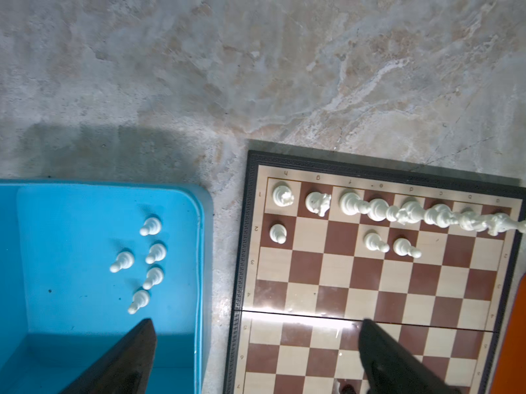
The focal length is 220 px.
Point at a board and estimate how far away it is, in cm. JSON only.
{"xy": [312, 283], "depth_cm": 22.0}
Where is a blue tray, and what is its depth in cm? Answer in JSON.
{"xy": [35, 238], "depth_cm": 21.4}
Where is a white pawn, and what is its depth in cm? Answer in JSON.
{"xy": [126, 259], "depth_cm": 21.4}
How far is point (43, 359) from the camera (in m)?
0.229
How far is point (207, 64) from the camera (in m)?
0.207
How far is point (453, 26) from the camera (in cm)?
21.4
